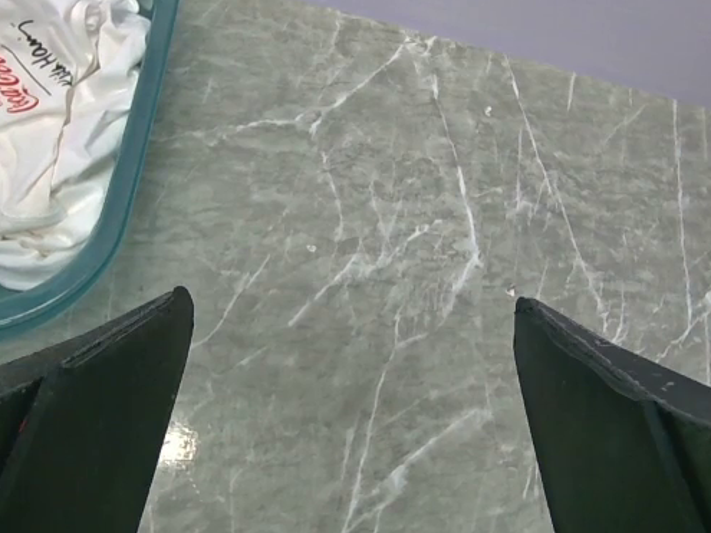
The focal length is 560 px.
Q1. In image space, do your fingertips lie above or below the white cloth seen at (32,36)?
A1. In the image, the fingertips are below the white cloth seen at (32,36).

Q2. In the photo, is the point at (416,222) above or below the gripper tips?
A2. In the photo, the point at (416,222) is above the gripper tips.

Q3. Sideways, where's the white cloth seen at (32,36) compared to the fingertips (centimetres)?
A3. Roughly 22.8 cm to the left.

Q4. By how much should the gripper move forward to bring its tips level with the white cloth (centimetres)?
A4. Looks like 26.2 cm.

